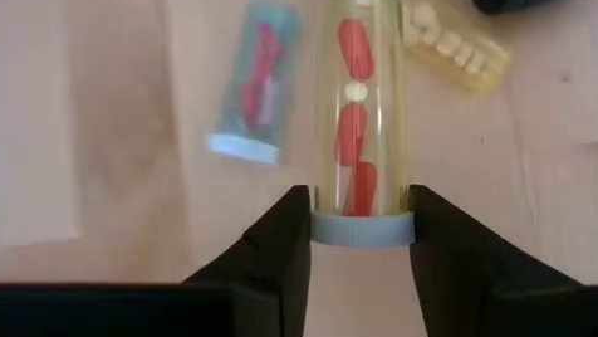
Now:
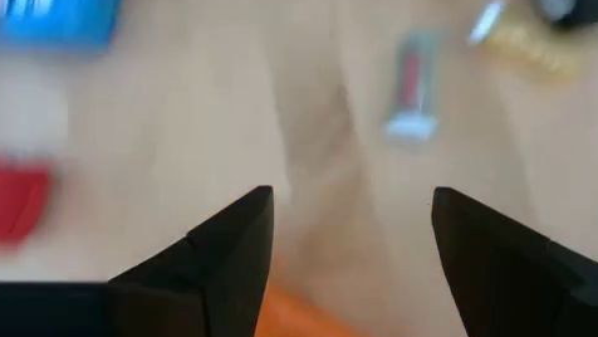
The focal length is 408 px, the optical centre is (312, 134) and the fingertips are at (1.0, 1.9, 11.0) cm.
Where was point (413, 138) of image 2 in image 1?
[254, 159]
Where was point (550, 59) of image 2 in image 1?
[467, 56]
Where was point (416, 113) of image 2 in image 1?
[259, 127]
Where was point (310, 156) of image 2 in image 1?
[114, 173]
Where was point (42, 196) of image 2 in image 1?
out of view
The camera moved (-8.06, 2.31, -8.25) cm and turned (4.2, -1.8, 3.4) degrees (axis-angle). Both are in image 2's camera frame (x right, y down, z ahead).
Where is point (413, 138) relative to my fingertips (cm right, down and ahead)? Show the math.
Match in image 1: (254, 159)
Lens distortion: small
Without the rotation = (254, 159) rotated by (-4.2, 1.8, -3.4) degrees = (269, 192)
Parallax in x = 269 - 413 = -144 px
Pixels from centre = 269 - 312 = -43 px
Depth = (focal length * move right - pixels from centre * move ahead) / parallax = (408 * (-8.06) - (-43) * (-8.25)) / (-144) = (-3288.48 - 354.75) / (-144) = -3643.23 / (-144) = 25.3 cm
Right of the camera = (x - centre x) * depth / focal length = (413 - 312) * 25.3 / 408 = 6.3 cm
Down from the camera = (y - centre y) * depth / focal length = (138 - 134) * 25.3 / 408 = 0.2 cm
From the fingertips = (right, down, depth) - fingertips = (6.3, 0.2, 25.3) - (1.0, 1.9, 11.0) = (5.3, -1.7, 14.3) cm
Between the fingers? no
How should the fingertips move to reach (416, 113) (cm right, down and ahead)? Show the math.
Match in image 1: (259, 127)
Lens distortion: small
Without the rotation = (259, 127) rotated by (-4.2, 1.8, -3.4) degrees = (272, 160)
Parallax in x = 272 - 416 = -144 px
Pixels from centre = 272 - 312 = -40 px
Depth = (focal length * move right - pixels from centre * move ahead) / parallax = (408 * (-8.06) - (-40) * (-8.25)) / (-144) = (-3288.48 - 330) / (-144) = -3618.48 / (-144) = 25.1 cm
Right of the camera = (x - centre x) * depth / focal length = (416 - 312) * 25.1 / 408 = 6.4 cm
Down from the camera = (y - centre y) * depth / focal length = (113 - 134) * 25.1 / 408 = -1.3 cm
From the fingertips = (right, down, depth) - fingertips = (6.4, -1.3, 25.1) - (1.0, 1.9, 11.0) = (5.4, -3.2, 14.1) cm
Between the fingers? no
